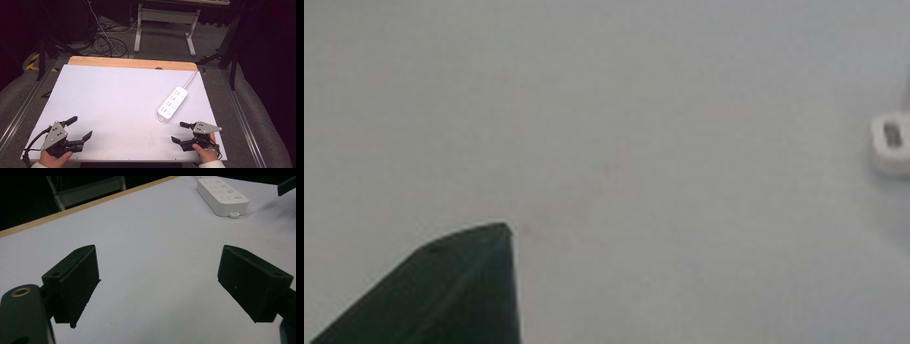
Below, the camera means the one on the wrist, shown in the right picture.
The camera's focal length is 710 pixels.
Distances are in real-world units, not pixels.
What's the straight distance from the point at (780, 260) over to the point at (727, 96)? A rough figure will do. 3 inches.
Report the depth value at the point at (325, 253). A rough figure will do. 8 inches.
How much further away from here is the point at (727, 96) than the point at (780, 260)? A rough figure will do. 2 inches.
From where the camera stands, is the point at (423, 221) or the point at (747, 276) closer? The point at (747, 276).
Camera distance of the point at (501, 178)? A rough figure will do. 9 inches.
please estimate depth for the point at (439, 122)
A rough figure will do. 10 inches.
